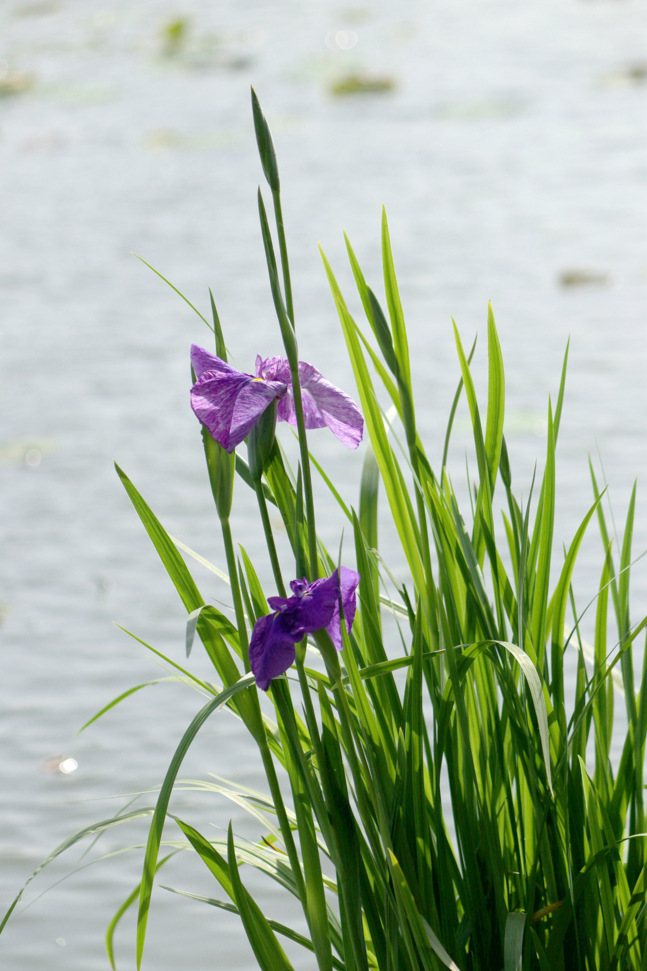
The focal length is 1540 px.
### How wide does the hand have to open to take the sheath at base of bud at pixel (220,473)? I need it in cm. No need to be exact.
2 cm.

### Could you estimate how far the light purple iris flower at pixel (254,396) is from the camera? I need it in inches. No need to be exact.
43 in.

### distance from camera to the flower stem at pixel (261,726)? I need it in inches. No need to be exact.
46 in.

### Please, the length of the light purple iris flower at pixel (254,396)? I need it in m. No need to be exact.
0.12 m.

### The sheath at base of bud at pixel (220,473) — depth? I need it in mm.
1111 mm.

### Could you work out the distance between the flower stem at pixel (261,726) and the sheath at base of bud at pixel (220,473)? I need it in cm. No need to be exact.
21 cm.

